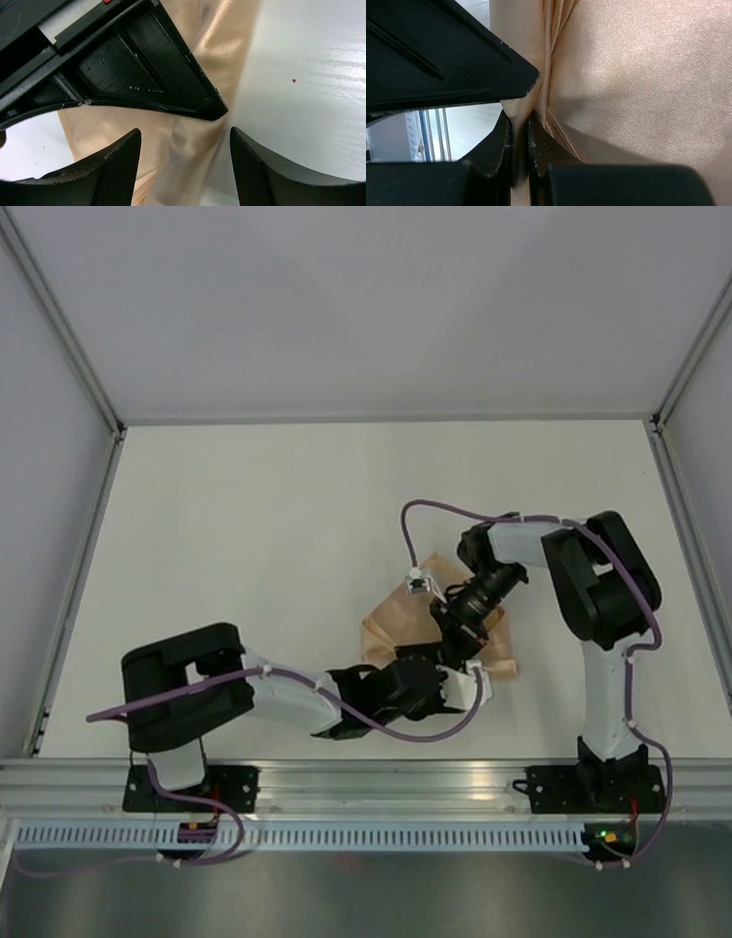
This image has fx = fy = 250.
tool tip to the napkin at (641, 57), distance please
Use centimeters.

About 7.6 centimeters from the napkin at (641, 57).

